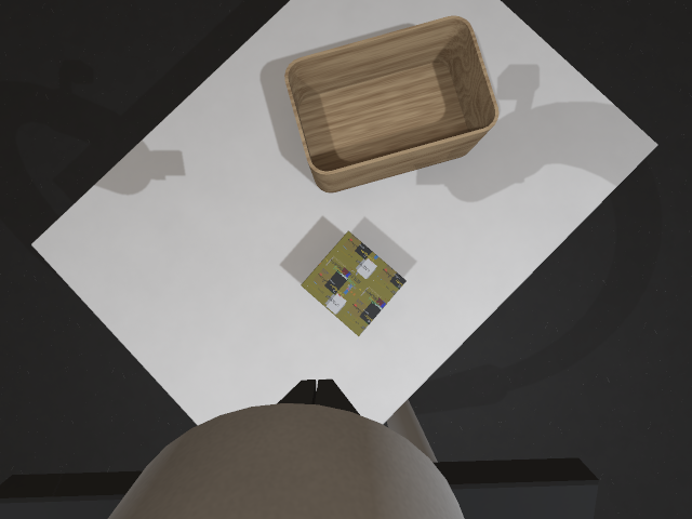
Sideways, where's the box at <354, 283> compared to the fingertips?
2.3 cm right.
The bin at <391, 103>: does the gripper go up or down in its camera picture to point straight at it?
Up.
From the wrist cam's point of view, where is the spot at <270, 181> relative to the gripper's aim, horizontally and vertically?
9.5 cm left, 9.3 cm up.
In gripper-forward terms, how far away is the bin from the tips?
38.9 cm.
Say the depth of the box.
37.9 cm.
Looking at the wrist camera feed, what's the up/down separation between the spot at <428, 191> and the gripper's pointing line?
7.7 cm up.
